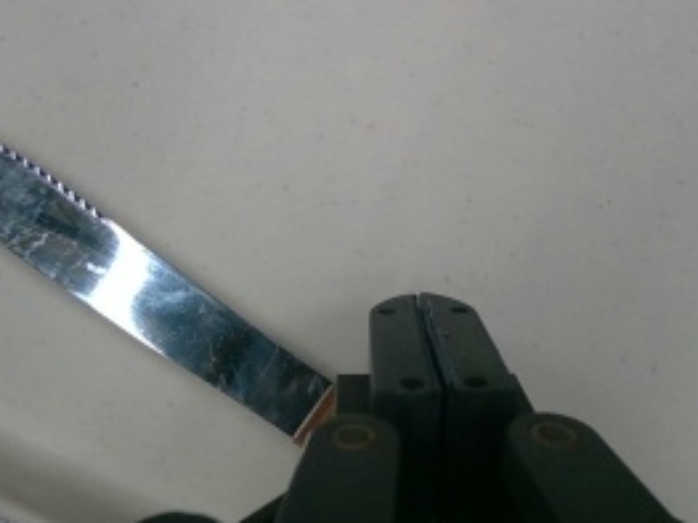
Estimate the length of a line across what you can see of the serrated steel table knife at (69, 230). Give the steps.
Actual size ≈ 1.5 cm
Opposite edges: (40, 272), (88, 205)
Apparent size = √((88 − 40)² + (272 − 205)²) = 82 px
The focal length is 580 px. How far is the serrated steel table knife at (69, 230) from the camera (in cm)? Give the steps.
Distance from the camera = focal length × actual size / apparent size = 580 × 1.5 / 82 = 10.6 cm
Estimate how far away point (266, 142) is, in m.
0.12
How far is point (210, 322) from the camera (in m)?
0.11
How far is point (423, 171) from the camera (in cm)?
12.0
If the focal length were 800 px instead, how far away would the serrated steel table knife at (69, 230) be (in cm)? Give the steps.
Distance from the camera = focal length × actual size / apparent size = 800 × 1.5 / 82 = 14.6 cm
